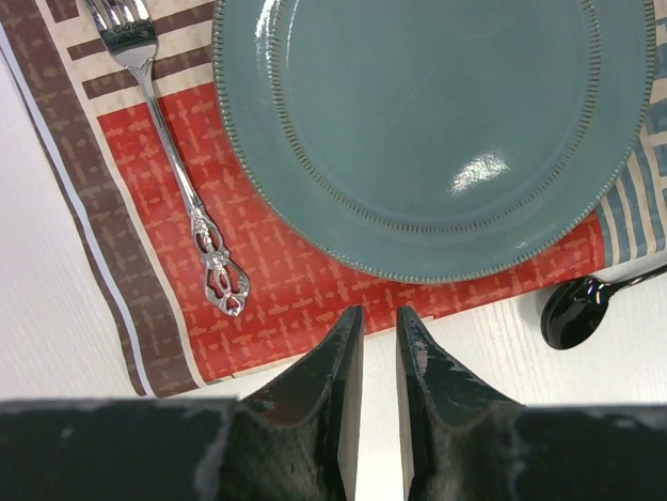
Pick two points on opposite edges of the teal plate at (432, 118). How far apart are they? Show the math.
Actual size ~ 20.8 cm
Edge pixels: (231, 141), (634, 141)
Size in pixels = 634 - 231 = 403 px
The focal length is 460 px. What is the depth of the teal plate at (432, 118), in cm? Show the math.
Depth = focal length * actual size / size in pixels = 460 * 20.8 / 403 = 23.7 cm
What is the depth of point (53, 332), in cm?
26.3
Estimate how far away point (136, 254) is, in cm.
25.4
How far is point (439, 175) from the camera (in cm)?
25.0
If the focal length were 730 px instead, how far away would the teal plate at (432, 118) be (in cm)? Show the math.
Depth = focal length * actual size / size in pixels = 730 * 20.8 / 403 = 37.7 cm
